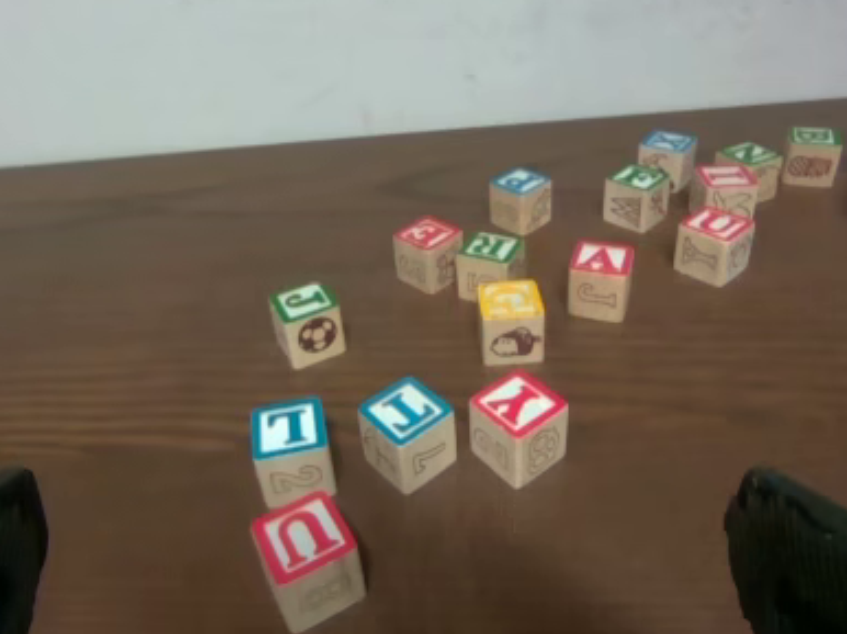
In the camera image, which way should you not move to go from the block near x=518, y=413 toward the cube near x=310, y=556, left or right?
right

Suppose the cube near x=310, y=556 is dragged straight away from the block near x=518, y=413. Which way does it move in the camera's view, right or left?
left

